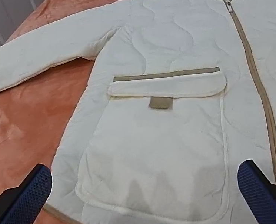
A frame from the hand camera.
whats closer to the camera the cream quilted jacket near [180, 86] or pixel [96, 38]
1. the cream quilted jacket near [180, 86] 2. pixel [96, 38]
1. the cream quilted jacket near [180, 86]
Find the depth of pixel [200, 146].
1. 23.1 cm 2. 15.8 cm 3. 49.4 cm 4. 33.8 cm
1. 23.1 cm
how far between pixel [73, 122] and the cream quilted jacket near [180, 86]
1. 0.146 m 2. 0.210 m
1. 0.146 m
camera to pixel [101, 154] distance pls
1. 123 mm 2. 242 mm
2. 242 mm
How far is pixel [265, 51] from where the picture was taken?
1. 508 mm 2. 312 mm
2. 312 mm
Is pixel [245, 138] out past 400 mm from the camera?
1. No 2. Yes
1. No
